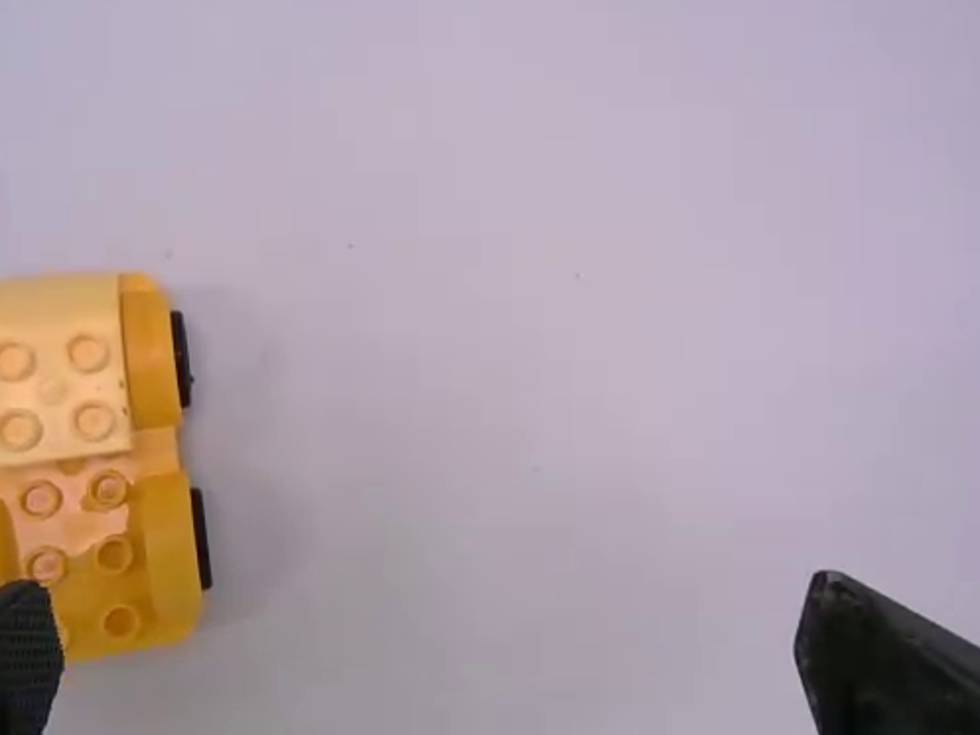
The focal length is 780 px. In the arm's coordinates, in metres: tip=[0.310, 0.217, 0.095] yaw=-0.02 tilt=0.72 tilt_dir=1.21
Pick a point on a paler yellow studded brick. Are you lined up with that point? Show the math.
Paler yellow studded brick: at (54, 373)
Going straight down, the gripper lands at: (297, 559)
Gap right in the image ~ -0.061 m
Gap up in the image ~ 0.045 m
Image right, in the arm's axes = (cos(yaw), sin(yaw)) = (cos(-0.02), sin(-0.02)) = (1.000, -0.020)
Image up, in the arm's axes = (-sin(yaw), cos(yaw)) = (0.020, 1.000)
Move = gap right * image right + gap up * image up = -0.061 * (1.000, -0.020) + 0.045 * (0.020, 1.000) = (-0.060, 0.046) m
Target = tip + move = (0.310, 0.217) + (-0.060, 0.046) = (0.250, 0.263) m
Distance to move = sqrt((-0.060)**2 + 0.046**2) = 0.076 m
Lined up (within 0.02 m)? 0.076 >= 0.02, so no
